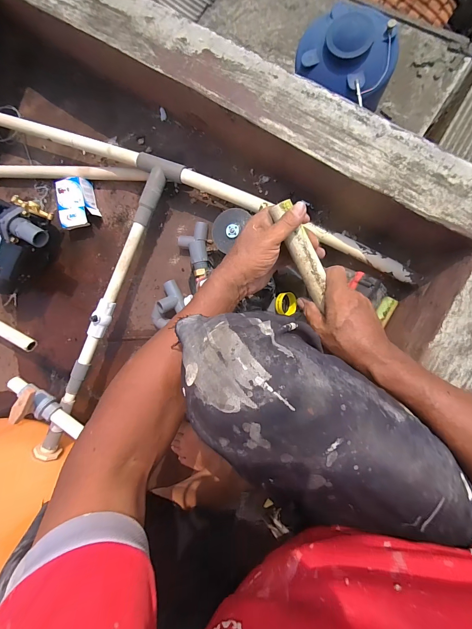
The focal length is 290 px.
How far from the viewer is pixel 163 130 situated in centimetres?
73.1

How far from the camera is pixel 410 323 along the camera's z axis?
54.3 centimetres

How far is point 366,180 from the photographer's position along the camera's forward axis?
0.485m

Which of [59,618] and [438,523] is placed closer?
[59,618]

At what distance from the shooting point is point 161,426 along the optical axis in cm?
30.9

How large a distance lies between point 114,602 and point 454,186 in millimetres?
646

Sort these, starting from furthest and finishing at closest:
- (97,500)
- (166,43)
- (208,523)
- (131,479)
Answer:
(166,43) → (208,523) → (131,479) → (97,500)

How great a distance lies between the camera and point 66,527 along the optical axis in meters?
0.223

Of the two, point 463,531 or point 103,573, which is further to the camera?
point 463,531

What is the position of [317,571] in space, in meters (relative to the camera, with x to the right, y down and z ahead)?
(0.069, 0.215, 0.255)

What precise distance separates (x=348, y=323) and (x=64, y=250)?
79.6 centimetres

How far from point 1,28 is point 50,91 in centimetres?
14.2

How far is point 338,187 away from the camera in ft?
2.059

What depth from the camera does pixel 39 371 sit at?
85.0 centimetres

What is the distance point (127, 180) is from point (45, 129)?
0.220 meters

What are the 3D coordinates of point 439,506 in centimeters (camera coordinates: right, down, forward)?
(17.9, 16.8, 26.2)

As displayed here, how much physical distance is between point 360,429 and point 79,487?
0.240 meters

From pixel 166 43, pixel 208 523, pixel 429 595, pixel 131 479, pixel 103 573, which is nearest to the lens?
pixel 429 595

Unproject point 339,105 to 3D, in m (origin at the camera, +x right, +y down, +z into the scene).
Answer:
(0.182, -0.366, 0.485)

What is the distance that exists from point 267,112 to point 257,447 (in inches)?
21.63

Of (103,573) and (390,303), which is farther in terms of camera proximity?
(390,303)

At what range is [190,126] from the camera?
0.706 meters

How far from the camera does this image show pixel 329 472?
0.744ft
